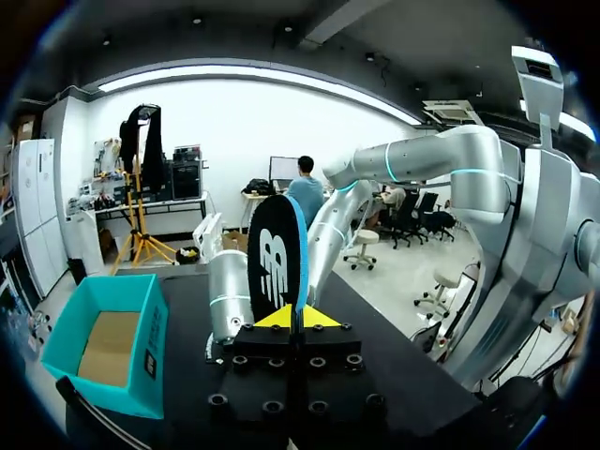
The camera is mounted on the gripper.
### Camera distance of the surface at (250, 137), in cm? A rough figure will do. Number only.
261

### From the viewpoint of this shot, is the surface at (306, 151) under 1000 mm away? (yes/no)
no

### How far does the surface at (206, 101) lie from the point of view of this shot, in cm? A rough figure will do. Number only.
216

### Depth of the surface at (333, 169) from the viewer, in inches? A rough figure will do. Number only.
21

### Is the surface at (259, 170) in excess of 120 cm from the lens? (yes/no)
yes

